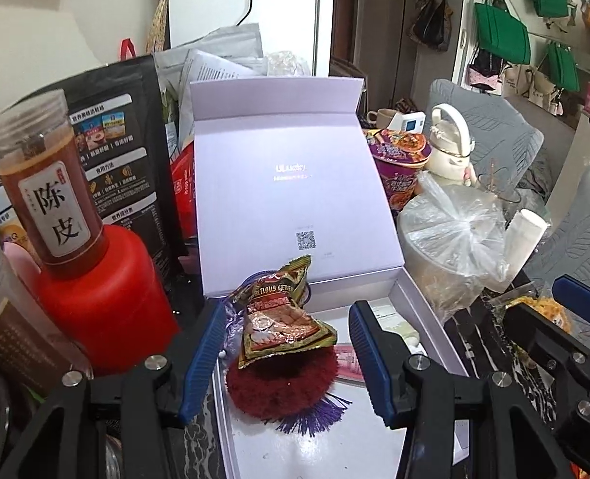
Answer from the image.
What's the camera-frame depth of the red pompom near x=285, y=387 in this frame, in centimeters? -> ~22.2 cm
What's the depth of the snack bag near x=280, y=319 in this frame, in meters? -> ~0.247 m
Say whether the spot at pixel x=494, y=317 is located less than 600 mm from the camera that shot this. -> yes
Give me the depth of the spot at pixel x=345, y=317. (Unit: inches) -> ~13.2 in
